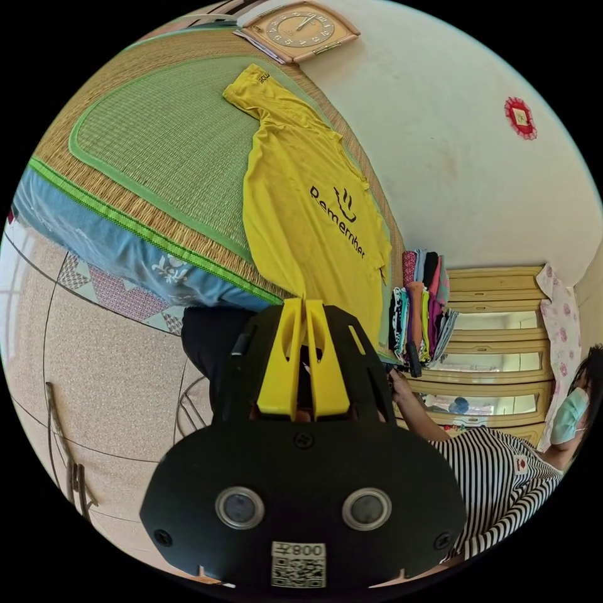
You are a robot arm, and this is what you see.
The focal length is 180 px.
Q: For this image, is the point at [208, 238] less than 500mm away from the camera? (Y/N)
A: Y.
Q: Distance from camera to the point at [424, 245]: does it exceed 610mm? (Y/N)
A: Y.
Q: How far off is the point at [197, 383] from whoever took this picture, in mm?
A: ~781mm.
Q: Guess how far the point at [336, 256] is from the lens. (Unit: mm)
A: ~485mm.
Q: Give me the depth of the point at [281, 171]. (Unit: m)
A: ~0.341m.
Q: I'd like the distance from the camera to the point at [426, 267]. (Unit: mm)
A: ~1337mm.
